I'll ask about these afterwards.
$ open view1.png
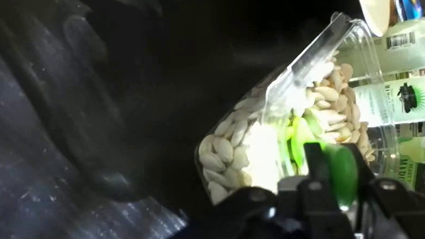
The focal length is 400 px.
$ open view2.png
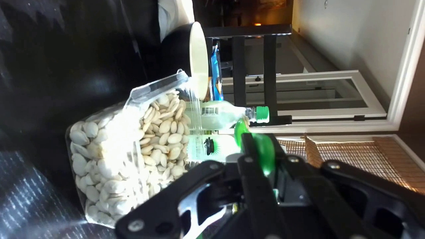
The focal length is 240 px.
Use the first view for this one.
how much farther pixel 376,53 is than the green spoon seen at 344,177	220 mm
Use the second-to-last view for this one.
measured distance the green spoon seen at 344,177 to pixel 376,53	258 mm
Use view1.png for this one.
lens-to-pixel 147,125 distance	207 mm
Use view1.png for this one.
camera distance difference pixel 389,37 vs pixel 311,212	262 mm
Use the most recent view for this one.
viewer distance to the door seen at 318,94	3260 mm
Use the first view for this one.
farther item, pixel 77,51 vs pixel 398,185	pixel 77,51
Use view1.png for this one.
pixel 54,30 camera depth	175 mm
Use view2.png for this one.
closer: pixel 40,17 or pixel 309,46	pixel 40,17
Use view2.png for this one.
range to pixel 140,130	243 mm
